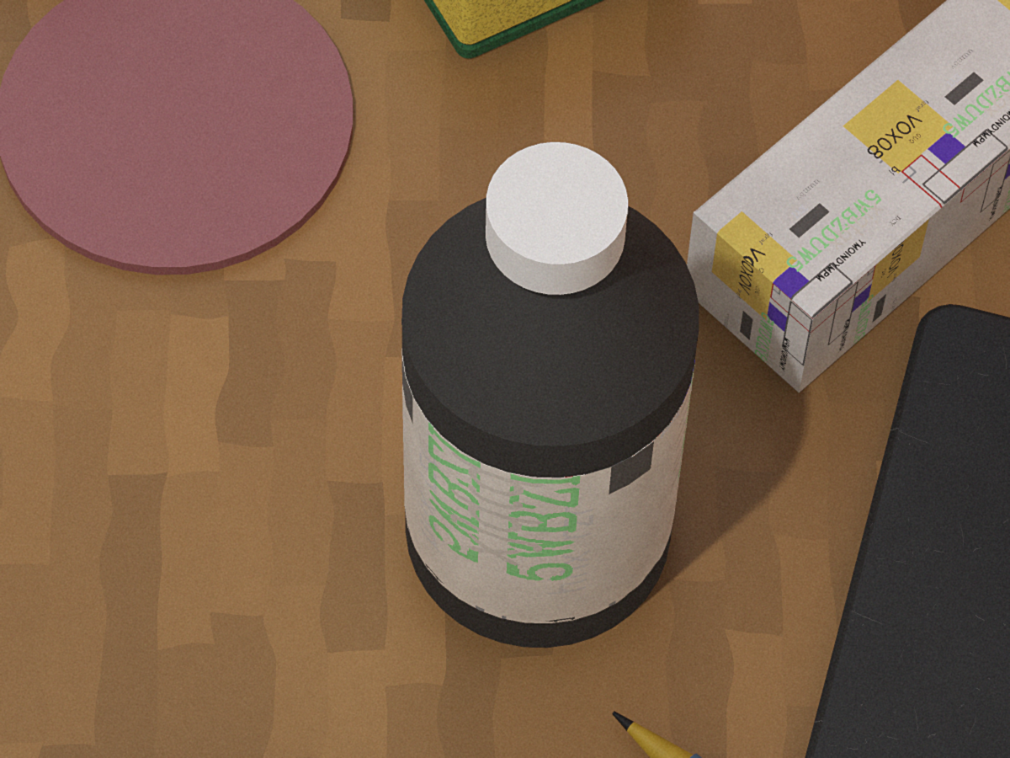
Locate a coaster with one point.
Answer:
[174,128]

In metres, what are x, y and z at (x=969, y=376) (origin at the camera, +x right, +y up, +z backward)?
(0.118, 0.001, -0.902)

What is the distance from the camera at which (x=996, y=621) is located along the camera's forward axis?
2.856ft

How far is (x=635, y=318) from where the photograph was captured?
771mm

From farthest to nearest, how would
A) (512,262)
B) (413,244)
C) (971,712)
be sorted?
(413,244)
(971,712)
(512,262)

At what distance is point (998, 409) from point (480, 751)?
15.9cm

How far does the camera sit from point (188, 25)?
0.953m

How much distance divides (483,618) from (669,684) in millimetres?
49

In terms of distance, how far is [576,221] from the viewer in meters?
0.748

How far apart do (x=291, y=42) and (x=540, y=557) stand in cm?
19.2

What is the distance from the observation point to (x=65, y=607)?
0.877 meters

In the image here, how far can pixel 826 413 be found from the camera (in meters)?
0.906

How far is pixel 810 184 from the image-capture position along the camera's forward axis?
890 millimetres

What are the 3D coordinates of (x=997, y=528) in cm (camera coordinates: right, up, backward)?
(12.3, -3.7, -88.2)

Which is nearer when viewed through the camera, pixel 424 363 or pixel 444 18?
pixel 424 363

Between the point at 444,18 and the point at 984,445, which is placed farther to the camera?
the point at 444,18

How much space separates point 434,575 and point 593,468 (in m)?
0.088

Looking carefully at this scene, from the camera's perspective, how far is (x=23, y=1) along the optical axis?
961mm
